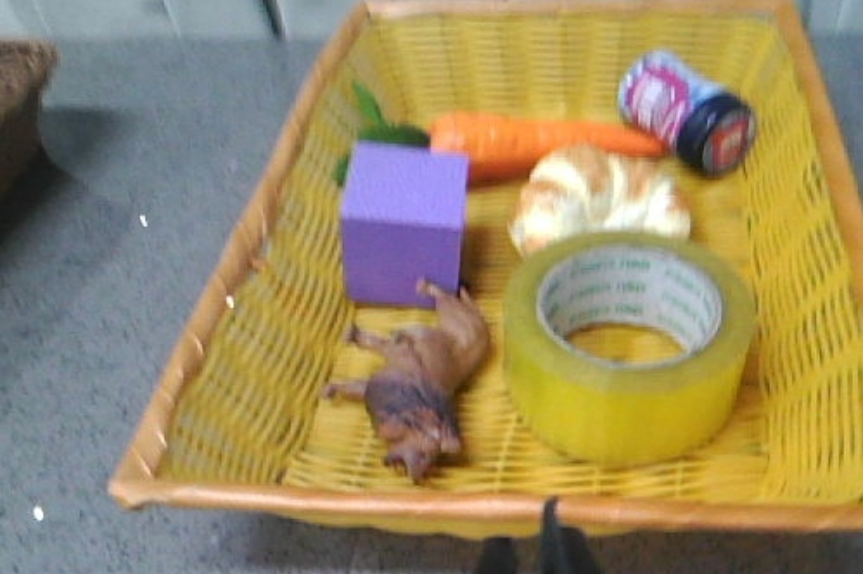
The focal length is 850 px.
open gripper how much for the purple block?

roughly 5.9 cm

For the jar and the purple block, whose distance to the camera is larger?

It would be the jar.

How long is the purple block in reality?

It's 8.3 cm long.

From where the camera stands, is the toy animal or the carrot closer?

The toy animal is closer.

Which of these two is further from the camera: the croissant, the yellow basket?

It would be the croissant.

